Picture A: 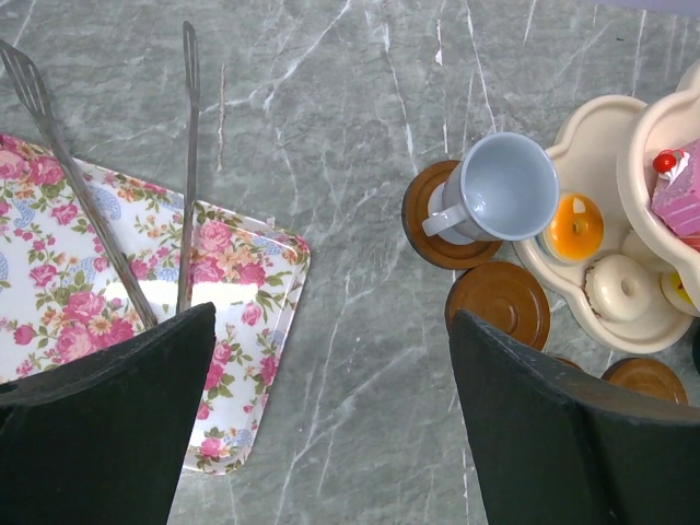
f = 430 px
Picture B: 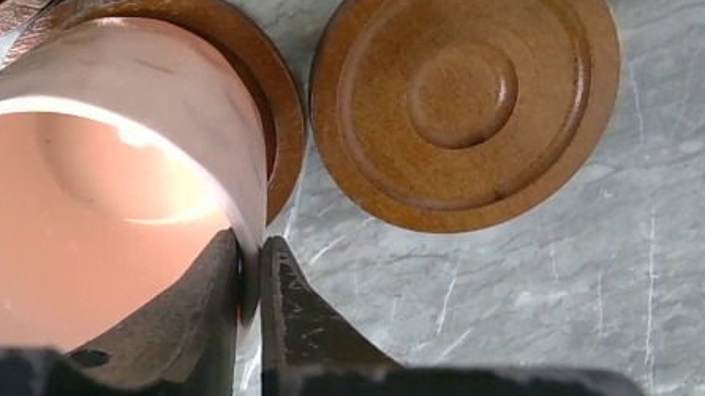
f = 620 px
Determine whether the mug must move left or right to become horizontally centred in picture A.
left
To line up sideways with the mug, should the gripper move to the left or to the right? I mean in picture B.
left
